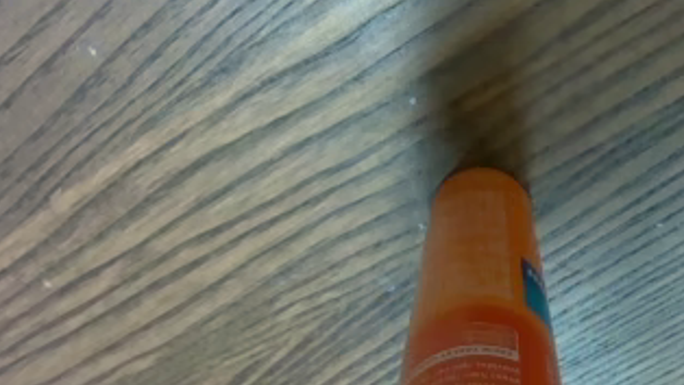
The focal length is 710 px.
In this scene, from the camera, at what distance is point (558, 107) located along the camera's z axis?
174 mm

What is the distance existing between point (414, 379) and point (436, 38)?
0.317ft

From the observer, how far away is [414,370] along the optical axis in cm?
10.7

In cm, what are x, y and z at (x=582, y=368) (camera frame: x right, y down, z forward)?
(7.2, 5.3, 20.1)

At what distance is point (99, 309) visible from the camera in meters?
0.226

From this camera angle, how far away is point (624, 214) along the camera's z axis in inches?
7.12

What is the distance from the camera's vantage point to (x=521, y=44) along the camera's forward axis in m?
0.171

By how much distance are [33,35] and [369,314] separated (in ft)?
0.369

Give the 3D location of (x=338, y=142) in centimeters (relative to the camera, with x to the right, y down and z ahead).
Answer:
(0.0, -1.3, 19.0)

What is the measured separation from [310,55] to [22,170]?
0.089 m

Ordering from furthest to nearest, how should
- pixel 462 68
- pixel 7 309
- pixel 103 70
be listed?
pixel 7 309 > pixel 103 70 > pixel 462 68

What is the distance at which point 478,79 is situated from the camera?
0.176 m

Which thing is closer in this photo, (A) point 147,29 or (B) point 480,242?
(B) point 480,242

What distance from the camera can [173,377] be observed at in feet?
0.759

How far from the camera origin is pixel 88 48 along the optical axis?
19.5cm

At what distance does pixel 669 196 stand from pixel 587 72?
0.041 meters

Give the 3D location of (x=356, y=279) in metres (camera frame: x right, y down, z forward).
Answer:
(0.005, 0.025, 0.205)

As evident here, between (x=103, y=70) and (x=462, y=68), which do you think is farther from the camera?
(x=103, y=70)

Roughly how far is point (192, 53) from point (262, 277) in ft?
0.211

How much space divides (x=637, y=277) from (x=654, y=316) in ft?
0.047

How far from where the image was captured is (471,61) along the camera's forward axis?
0.175 meters

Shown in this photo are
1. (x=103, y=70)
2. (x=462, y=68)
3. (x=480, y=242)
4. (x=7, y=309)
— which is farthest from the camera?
(x=7, y=309)
